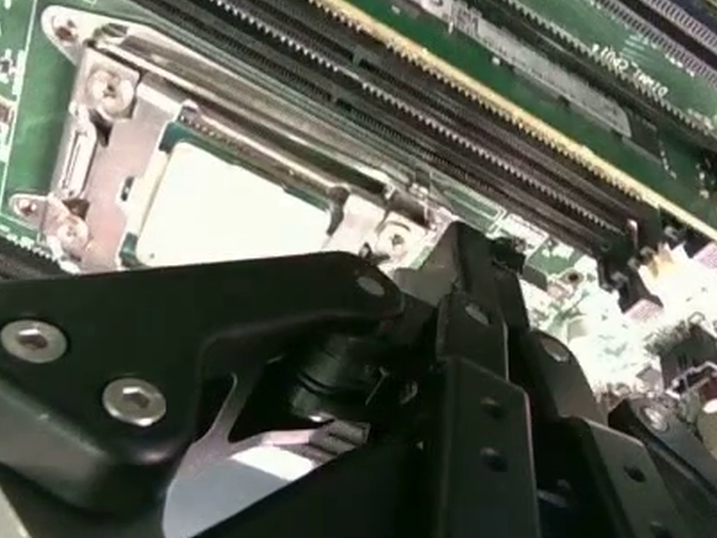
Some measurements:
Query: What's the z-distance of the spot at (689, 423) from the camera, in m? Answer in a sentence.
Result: Measured from the camera, the spot at (689, 423) is 0.198 meters away.
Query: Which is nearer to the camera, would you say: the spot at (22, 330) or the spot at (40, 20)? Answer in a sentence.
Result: Of the spot at (22, 330) and the spot at (40, 20), the lower depth value goes to the spot at (22, 330).
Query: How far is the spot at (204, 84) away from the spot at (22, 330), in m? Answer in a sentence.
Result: The segment joining the spot at (204, 84) and the spot at (22, 330) has a length of 0.089 meters.
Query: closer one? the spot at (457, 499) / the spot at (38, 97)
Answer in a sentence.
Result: Of the spot at (38, 97) and the spot at (457, 499), the one nearer the lens is the spot at (457, 499).
